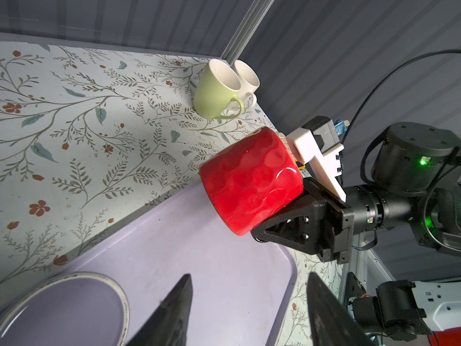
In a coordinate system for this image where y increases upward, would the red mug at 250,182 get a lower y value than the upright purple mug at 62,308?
No.
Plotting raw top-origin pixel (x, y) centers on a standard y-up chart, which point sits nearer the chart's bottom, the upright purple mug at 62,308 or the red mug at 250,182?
The red mug.
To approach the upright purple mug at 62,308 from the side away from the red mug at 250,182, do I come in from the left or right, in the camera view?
Left.
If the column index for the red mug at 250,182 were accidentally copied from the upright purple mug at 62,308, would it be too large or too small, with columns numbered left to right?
Too small.
